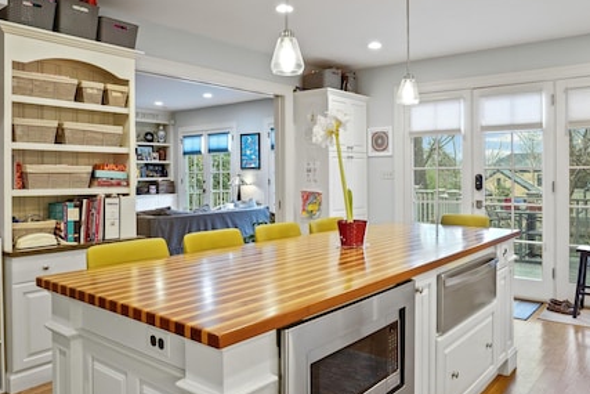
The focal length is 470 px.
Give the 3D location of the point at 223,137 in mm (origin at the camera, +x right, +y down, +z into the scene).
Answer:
(-1322, -1129, 9098)

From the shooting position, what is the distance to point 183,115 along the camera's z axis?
32.2 feet

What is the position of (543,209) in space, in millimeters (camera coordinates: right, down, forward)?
(2412, 122, 4376)

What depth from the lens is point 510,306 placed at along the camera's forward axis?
2884 millimetres

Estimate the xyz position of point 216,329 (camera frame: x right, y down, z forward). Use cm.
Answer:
(-18, 31, 117)

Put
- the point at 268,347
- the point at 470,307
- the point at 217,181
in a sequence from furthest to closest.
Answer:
the point at 217,181 → the point at 470,307 → the point at 268,347

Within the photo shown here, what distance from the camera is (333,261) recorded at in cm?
203

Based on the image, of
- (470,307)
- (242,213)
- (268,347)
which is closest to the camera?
(268,347)

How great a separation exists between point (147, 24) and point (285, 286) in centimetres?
313

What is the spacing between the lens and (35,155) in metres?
3.36

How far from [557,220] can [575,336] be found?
122 cm

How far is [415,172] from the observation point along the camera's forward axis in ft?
17.4

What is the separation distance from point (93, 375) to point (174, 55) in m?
3.08

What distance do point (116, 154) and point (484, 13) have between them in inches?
119

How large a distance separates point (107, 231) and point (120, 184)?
14.1 inches

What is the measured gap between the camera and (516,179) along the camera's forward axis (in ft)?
14.9

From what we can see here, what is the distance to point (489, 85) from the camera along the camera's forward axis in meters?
4.62

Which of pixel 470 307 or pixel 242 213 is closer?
pixel 470 307

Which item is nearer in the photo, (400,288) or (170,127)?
(400,288)

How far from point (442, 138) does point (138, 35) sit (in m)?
3.16

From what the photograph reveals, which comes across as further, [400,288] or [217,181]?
[217,181]

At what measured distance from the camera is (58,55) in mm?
3130

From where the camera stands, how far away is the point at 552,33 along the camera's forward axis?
13.3ft
